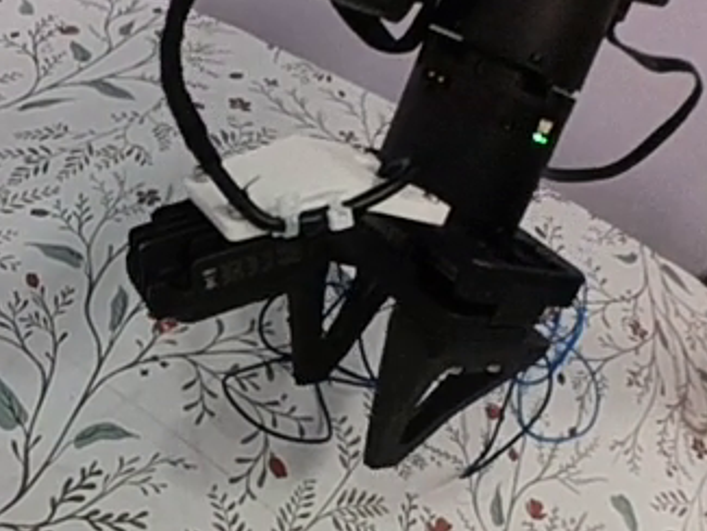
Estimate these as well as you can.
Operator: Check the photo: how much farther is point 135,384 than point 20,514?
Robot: It's 0.063 m deeper.
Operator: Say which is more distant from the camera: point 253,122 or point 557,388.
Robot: Looks like point 253,122.
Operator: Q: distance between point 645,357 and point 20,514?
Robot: Looks like 0.381 m.
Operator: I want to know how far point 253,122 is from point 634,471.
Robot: I get 0.326 m.
